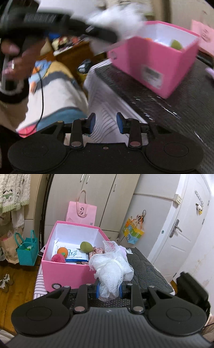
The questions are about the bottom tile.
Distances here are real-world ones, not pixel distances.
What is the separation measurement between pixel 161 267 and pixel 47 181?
76.02 inches

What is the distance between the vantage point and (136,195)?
1168 mm

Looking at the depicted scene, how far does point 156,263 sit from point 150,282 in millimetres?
800

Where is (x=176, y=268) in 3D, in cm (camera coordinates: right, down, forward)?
(115.4, 20.9, 139.3)

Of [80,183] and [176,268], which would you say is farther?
[176,268]

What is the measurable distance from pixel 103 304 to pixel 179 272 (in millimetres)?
1770

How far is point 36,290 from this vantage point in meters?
0.211

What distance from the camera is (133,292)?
0.087 metres

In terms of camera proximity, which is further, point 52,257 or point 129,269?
point 52,257

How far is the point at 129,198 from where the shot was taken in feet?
3.907

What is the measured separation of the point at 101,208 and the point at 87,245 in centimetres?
94.0

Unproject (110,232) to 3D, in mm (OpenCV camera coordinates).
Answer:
(28, -346, 1414)

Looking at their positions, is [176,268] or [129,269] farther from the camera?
[176,268]

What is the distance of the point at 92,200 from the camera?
1.029 metres

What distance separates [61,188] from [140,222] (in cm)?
96.3

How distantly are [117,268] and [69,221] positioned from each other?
0.956 metres

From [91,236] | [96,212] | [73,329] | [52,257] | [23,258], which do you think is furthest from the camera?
[96,212]

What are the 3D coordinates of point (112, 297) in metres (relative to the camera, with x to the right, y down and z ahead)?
(0.005, 0.053, 0.122)

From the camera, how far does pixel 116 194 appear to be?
108.9 cm

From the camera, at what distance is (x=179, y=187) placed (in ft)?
1.983

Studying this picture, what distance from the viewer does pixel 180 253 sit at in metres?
1.174

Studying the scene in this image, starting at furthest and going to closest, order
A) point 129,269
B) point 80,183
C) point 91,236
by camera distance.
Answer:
point 80,183, point 91,236, point 129,269

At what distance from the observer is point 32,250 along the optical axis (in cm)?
76.0
